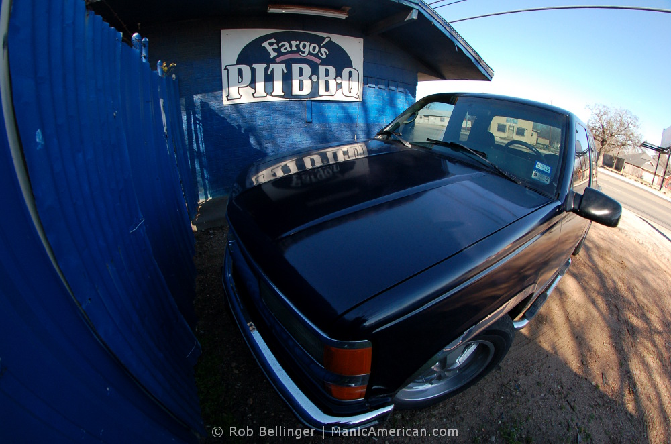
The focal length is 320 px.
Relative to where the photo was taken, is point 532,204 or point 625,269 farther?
point 625,269

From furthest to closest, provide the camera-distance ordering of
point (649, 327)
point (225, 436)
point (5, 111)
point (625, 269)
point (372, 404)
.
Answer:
point (625, 269) > point (649, 327) > point (225, 436) > point (372, 404) > point (5, 111)

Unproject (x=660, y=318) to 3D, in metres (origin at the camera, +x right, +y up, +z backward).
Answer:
(3.45, -1.03, -3.40)

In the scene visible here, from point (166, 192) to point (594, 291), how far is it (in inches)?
184

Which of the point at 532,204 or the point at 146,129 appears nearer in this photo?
the point at 532,204

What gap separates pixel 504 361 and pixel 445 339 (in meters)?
1.45

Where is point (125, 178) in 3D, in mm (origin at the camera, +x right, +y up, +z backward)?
(-1260, 260, -1924)

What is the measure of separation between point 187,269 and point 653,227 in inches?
414

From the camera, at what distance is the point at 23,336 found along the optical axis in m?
1.08

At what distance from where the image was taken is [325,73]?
611cm

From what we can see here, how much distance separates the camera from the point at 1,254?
103 centimetres

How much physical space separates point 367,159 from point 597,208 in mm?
1588

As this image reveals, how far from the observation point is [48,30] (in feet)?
4.30

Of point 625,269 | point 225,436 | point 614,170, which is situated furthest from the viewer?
point 614,170

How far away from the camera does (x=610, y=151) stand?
42719 mm

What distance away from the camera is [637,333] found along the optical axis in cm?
312

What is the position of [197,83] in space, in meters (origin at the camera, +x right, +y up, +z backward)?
(-2.26, 2.27, -5.25)

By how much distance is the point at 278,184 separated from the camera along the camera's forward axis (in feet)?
6.71

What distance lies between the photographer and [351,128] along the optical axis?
6.84 metres

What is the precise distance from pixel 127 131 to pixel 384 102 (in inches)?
238

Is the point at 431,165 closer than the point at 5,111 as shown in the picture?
No

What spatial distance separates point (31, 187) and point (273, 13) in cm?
513

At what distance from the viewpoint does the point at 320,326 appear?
1.29 m
